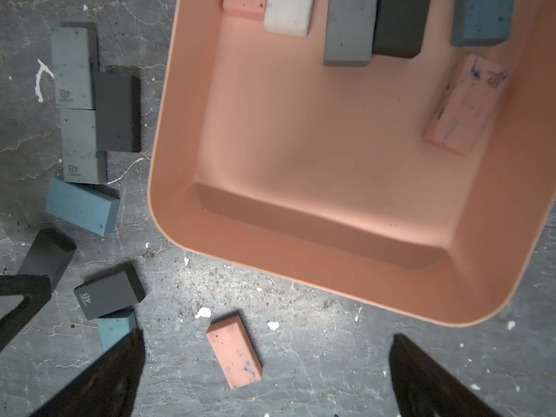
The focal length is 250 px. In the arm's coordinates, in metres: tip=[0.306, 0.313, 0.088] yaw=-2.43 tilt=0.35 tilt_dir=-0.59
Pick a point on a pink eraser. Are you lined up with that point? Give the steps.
Pink eraser: pixel (235, 356)
Where the gripper would land: (283, 265)
Gap right in the picture ≈ -0.033 m
Gap up in the picture ≈ -0.061 m
Picture right, in the arm's axes = (cos(yaw), sin(yaw)) = (cos(-2.43), sin(-2.43)) = (-0.757, -0.653)
Picture up, in the arm's axes = (-sin(yaw), cos(yaw)) = (0.653, -0.757)
Move = gap right × picture right + gap up × picture up = -0.033 × (-0.757, -0.653) + (-0.061) × (0.653, -0.757) = (-0.015, 0.068) m
New position = tip + move = (0.306, 0.313) + (-0.015, 0.068) = (0.291, 0.381) m
Length of the move = √((-0.015)² + 0.068²) = 0.070 m
Lined up (within 0.02 m)? 0.070 ≥ 0.02, so no
